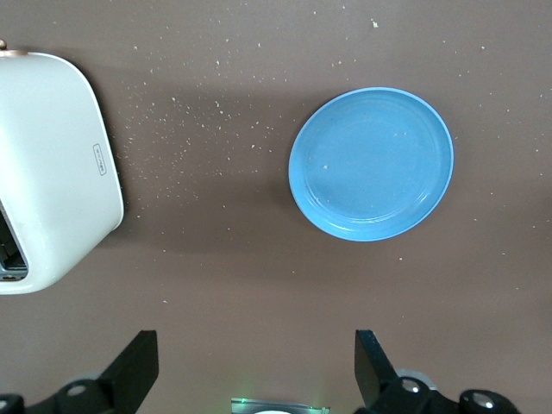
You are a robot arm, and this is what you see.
> How far does the hand have to reach forward to get level with the blue plate at (x=371, y=164), in cm?
26.8 cm
> Distance from the jaw tips to the toaster at (x=53, y=173) along the approach axis, in cm?
16.4 cm
> left or right to line up w/ the blue plate at (x=371, y=164)?
right
> Does the toaster at (x=53, y=173) appear on the left or right relative to the tool tip?
left
